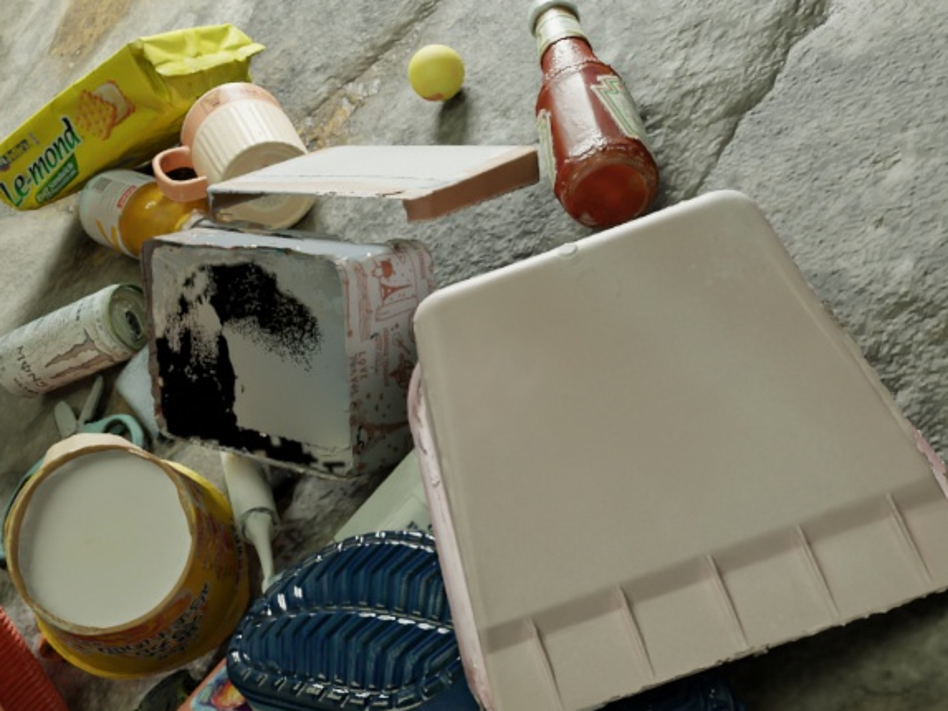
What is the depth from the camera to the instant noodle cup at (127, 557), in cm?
88.7
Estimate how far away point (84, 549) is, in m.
0.98
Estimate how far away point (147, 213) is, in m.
1.19
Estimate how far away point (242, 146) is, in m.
1.11
